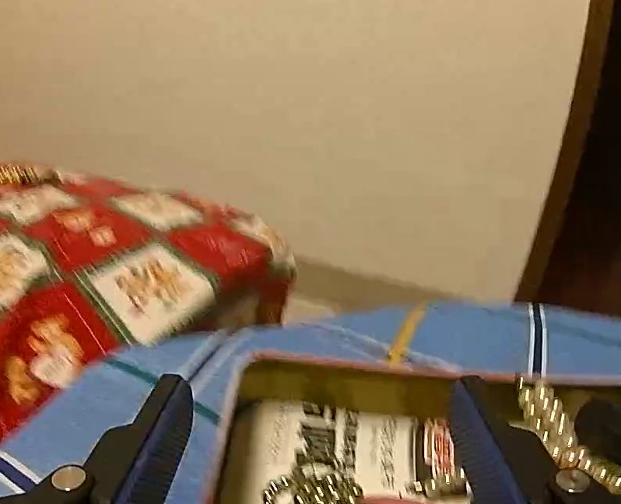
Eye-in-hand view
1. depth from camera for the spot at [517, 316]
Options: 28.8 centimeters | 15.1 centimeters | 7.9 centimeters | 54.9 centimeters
28.8 centimeters
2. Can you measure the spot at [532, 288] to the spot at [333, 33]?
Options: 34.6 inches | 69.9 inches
34.6 inches
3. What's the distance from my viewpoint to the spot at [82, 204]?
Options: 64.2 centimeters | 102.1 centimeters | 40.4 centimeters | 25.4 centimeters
40.4 centimeters
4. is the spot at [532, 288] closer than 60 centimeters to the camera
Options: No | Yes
No
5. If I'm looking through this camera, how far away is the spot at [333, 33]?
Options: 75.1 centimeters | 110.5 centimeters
110.5 centimeters
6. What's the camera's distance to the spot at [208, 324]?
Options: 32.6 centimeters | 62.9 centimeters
32.6 centimeters
